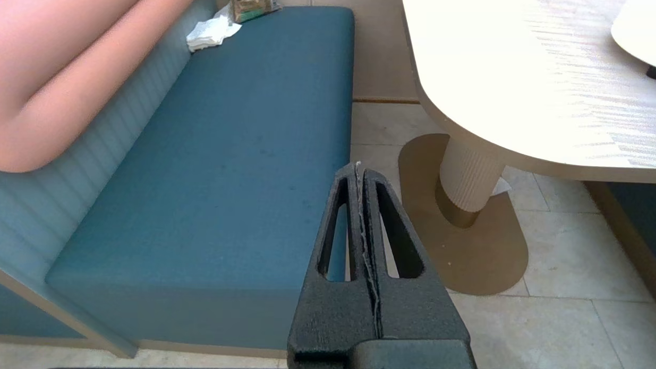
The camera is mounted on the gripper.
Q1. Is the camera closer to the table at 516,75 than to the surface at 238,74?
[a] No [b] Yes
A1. b

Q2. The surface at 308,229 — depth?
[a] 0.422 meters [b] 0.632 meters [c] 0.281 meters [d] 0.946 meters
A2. b

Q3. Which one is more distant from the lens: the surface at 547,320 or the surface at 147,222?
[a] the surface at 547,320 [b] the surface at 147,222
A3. a

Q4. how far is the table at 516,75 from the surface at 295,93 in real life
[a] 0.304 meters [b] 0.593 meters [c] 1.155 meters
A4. b

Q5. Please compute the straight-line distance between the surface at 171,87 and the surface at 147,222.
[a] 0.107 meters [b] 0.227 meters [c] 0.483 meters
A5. c

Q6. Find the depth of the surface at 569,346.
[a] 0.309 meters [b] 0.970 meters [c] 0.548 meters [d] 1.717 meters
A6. b

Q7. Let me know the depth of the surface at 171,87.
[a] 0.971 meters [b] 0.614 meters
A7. a

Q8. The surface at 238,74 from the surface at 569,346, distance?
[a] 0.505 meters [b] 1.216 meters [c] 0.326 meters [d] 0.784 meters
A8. b

